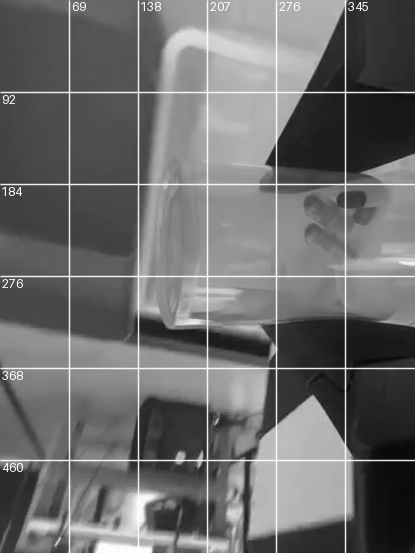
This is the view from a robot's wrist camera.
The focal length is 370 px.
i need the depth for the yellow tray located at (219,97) 17.8 cm.
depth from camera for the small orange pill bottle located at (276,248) 7.8 cm.
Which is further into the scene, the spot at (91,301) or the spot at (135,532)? The spot at (135,532).
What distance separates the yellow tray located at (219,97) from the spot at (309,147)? 11.5 cm.
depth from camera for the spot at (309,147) 7.9 cm.
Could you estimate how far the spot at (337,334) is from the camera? 7.5 cm.
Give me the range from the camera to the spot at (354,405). 5.6 cm.
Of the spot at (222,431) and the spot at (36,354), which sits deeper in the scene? The spot at (222,431).
